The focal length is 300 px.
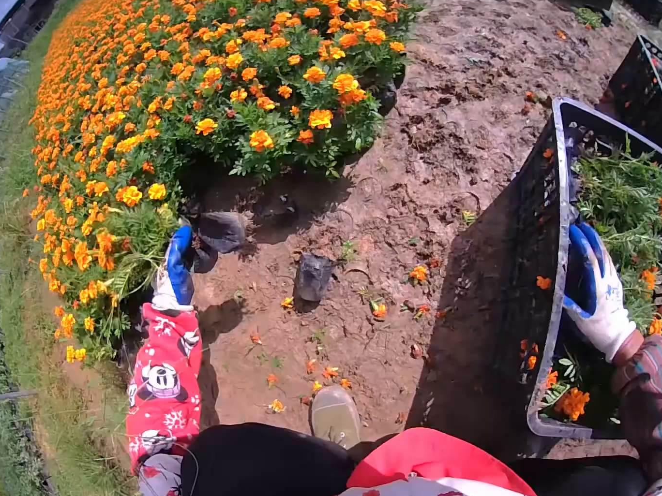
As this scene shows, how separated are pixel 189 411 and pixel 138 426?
8.6cm

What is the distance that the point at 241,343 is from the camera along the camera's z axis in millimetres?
607

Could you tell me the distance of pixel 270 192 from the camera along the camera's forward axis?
2.109ft

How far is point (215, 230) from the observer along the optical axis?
0.40 m

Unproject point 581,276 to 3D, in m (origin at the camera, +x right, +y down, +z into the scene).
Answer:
(0.314, 0.027, 0.272)

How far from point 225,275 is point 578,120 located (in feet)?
2.61

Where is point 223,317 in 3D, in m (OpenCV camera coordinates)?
(-0.244, 0.153, 0.627)

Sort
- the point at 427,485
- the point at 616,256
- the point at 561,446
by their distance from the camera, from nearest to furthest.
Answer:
the point at 427,485, the point at 616,256, the point at 561,446

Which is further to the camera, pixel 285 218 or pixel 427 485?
pixel 285 218

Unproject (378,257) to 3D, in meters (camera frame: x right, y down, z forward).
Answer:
(0.094, 0.018, 0.591)

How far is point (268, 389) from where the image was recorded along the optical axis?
0.57m

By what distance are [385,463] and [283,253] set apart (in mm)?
458

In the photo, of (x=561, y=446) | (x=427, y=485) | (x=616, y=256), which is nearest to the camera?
(x=427, y=485)

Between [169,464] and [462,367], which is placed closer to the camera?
[169,464]

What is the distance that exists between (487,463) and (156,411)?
0.43 meters

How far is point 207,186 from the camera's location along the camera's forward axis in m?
0.68

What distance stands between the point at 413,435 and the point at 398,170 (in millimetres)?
511

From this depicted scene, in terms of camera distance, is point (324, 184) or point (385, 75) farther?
point (324, 184)

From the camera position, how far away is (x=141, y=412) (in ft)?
0.90

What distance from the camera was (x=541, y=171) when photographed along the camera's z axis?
1.235 ft

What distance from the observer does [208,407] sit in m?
0.59

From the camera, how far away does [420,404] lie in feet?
1.63

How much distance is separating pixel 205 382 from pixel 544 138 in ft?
2.80
